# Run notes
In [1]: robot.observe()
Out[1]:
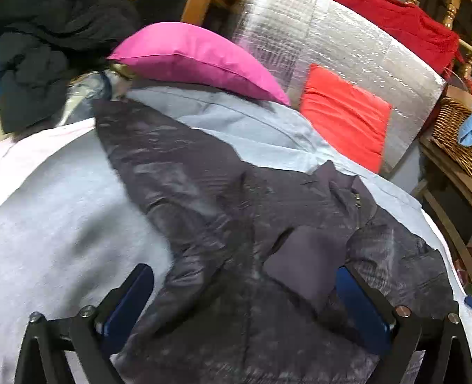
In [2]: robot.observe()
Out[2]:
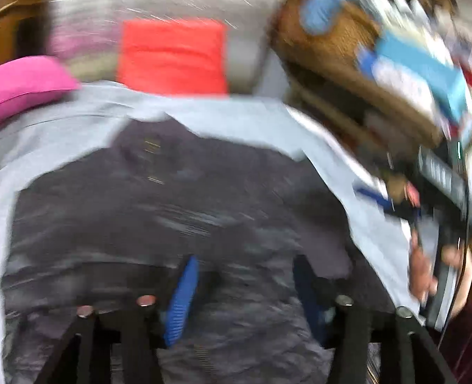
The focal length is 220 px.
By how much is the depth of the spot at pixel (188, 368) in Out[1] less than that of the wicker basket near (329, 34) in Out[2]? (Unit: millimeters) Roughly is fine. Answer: 398 millimeters.
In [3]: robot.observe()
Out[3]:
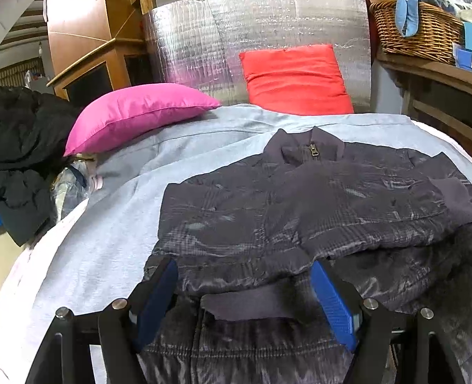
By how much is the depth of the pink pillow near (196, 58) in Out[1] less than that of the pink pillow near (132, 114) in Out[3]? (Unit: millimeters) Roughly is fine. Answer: 76 millimeters.
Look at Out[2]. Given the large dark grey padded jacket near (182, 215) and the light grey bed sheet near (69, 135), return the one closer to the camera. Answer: The large dark grey padded jacket.
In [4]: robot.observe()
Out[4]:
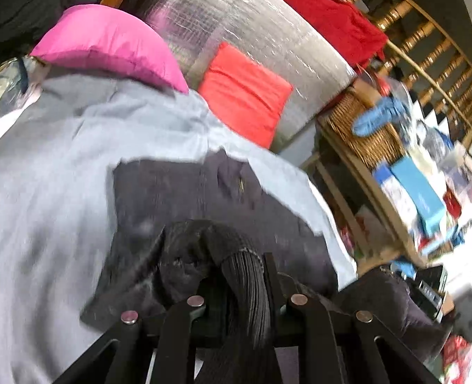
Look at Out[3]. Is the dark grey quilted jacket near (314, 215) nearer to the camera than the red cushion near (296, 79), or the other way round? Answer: The dark grey quilted jacket.
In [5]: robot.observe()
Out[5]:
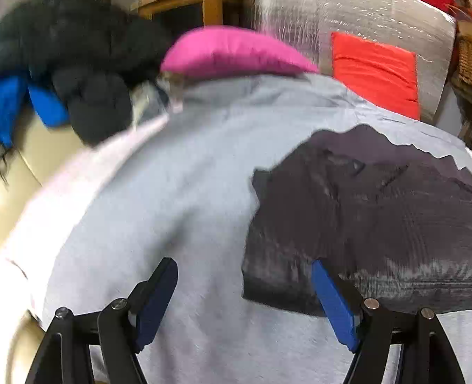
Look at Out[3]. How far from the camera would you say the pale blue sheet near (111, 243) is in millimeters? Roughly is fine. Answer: 292 millimeters.
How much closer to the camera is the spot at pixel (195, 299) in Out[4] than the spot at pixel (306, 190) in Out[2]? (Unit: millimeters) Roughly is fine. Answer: 260 millimeters.
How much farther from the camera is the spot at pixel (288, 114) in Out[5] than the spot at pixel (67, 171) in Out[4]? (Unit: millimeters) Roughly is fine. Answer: 223 millimeters.
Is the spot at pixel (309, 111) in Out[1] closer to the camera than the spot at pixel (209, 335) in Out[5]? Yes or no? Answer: No.
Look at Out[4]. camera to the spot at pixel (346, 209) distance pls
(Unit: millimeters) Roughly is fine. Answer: 1011 millimeters.
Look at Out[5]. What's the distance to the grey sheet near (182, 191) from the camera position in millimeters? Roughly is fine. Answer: 289 millimeters.
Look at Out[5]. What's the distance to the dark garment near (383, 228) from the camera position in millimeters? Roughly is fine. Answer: 150 millimeters.
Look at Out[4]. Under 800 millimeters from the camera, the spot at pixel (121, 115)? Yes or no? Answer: Yes.
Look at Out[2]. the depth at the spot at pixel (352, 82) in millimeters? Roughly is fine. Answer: 531 millimeters.
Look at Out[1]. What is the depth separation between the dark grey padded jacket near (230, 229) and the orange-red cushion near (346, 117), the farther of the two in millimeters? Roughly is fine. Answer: 500 millimeters.
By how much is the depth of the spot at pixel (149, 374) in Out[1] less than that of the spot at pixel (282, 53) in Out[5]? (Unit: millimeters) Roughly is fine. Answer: 365 millimeters.
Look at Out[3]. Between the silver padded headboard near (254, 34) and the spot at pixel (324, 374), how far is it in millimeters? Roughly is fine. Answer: 1027 millimeters.
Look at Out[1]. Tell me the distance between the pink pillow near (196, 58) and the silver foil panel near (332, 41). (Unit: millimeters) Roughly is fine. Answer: 675 millimeters.
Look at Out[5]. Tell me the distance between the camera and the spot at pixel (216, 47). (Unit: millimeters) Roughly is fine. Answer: 430 millimeters.
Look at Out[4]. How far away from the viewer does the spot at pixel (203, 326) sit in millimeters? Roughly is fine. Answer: 68 millimeters.
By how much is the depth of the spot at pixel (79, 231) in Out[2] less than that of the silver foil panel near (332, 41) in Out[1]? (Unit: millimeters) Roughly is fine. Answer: 445 millimeters.
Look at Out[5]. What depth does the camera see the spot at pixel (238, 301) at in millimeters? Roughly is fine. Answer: 180 millimeters.
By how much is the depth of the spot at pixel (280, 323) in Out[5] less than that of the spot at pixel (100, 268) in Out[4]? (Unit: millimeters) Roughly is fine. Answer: 57 millimeters.
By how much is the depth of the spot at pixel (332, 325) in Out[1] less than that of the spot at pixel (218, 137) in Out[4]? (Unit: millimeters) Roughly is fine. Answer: 487 millimeters.
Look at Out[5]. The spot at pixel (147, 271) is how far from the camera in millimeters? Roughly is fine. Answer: 203 millimeters.
